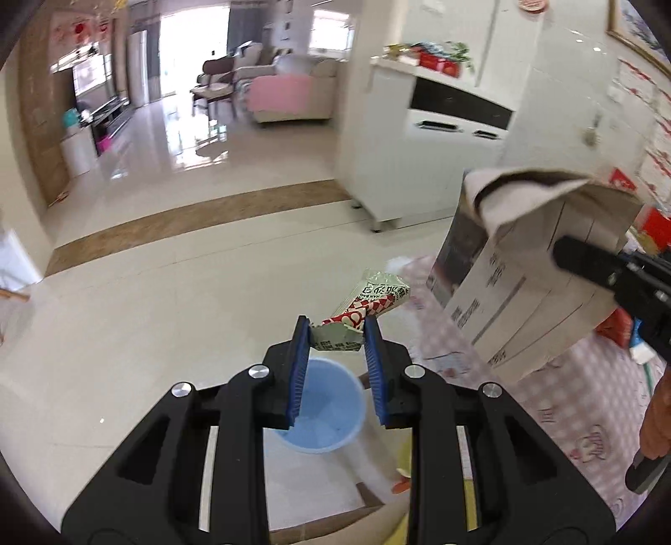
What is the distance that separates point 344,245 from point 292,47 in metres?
3.656

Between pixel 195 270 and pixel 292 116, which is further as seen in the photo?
pixel 292 116

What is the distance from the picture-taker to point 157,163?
1.659 metres

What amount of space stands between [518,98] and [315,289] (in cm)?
161.8

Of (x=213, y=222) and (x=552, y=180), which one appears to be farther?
(x=213, y=222)

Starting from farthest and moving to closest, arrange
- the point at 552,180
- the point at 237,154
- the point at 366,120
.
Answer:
1. the point at 237,154
2. the point at 366,120
3. the point at 552,180

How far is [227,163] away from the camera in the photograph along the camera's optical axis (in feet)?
5.614

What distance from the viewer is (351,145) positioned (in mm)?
1387

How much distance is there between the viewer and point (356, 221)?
1.389m

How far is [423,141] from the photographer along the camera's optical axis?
3.356 ft

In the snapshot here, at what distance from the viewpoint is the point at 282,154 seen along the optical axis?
1.902 meters

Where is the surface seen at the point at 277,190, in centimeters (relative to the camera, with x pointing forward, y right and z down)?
(151.1, -36.3, -42.2)

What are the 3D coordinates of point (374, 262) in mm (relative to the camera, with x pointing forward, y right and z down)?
(1192, 173, 14)

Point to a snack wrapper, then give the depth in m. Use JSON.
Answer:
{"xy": [368, 299], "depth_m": 0.141}

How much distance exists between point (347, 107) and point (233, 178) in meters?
0.854

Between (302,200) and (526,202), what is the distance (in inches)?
57.25

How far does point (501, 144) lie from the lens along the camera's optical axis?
124.8 centimetres

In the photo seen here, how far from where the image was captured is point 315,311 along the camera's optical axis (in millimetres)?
964
